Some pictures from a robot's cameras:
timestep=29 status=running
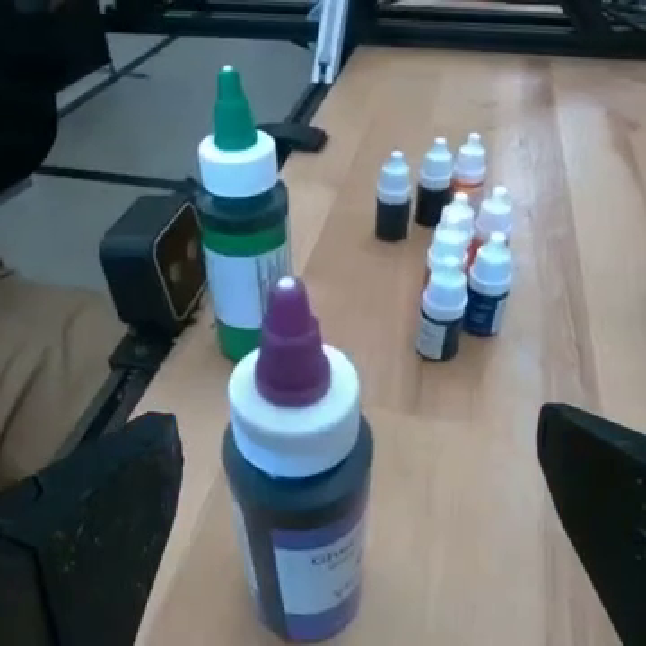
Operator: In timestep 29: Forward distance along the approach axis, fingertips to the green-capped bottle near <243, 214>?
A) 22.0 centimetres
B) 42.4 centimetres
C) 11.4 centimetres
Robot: C) 11.4 centimetres
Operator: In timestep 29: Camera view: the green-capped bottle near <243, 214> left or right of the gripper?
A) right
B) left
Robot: B) left
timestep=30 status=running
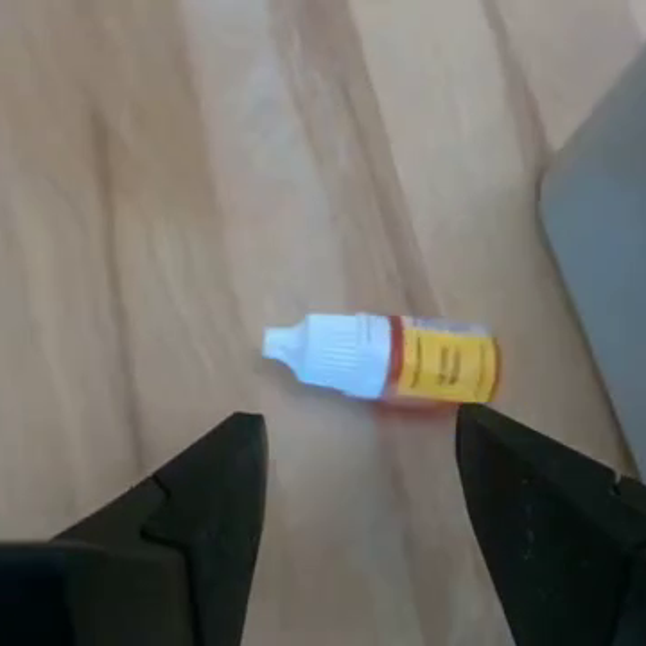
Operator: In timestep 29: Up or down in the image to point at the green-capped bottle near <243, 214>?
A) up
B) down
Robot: A) up
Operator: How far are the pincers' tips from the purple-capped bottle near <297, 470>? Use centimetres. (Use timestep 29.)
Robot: 2.0 centimetres.
